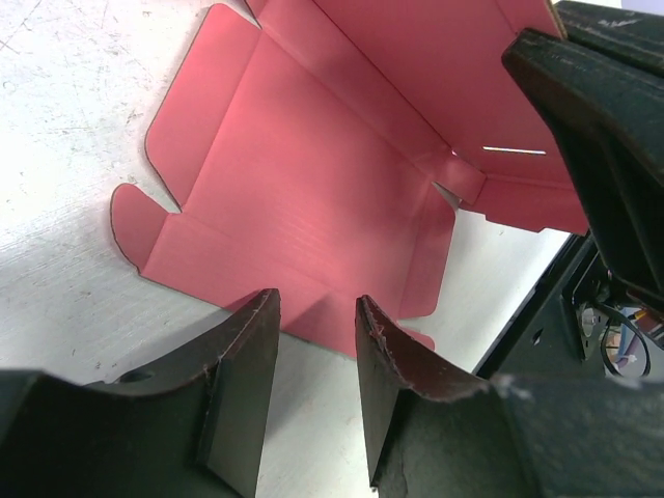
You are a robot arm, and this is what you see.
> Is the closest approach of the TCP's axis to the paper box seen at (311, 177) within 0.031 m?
yes
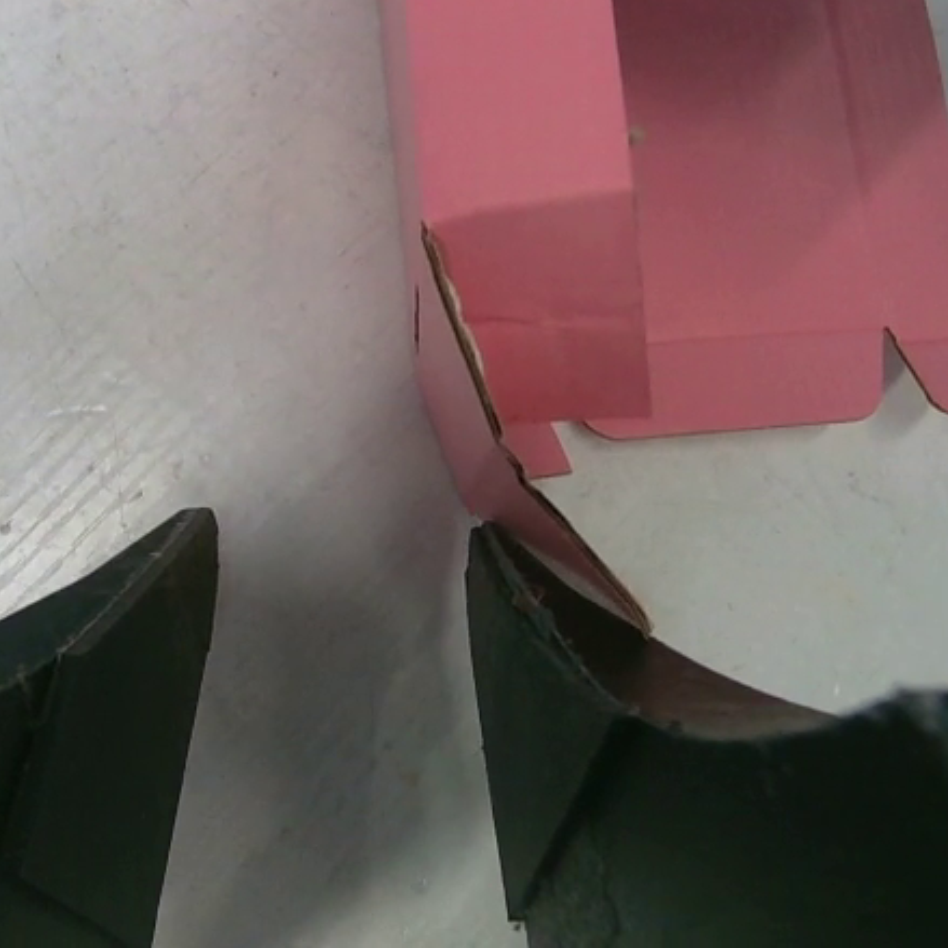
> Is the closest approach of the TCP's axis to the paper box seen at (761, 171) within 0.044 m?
no
